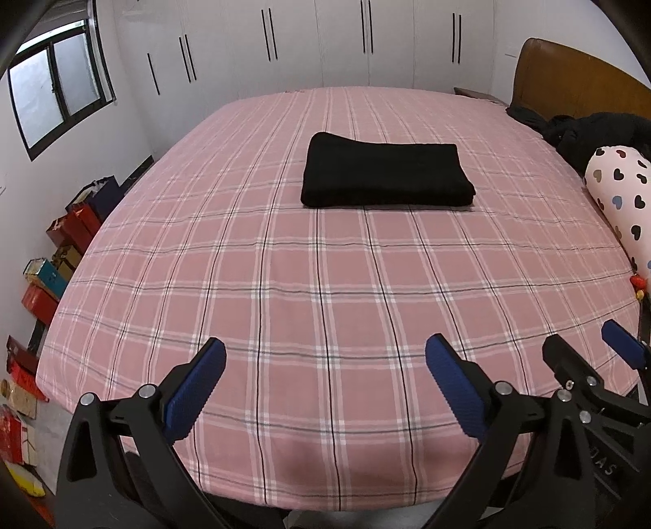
Question: Find which of the surface at x=232, y=301 and the surface at x=161, y=261 lies farther from the camera.
A: the surface at x=161, y=261 B: the surface at x=232, y=301
Answer: A

Question: Measured from the camera, is the surface at x=326, y=376 farther than the surface at x=291, y=286?
A: No B: Yes
Answer: A

Question: Is the surface at x=346, y=156 nearer the camera than the surface at x=298, y=456, or is it the reverse?
A: the surface at x=346, y=156 B: the surface at x=298, y=456
Answer: B

Question: What's the distance from my viewpoint to the surface at x=504, y=193?
A: 44 centimetres B: 93 centimetres
Answer: A

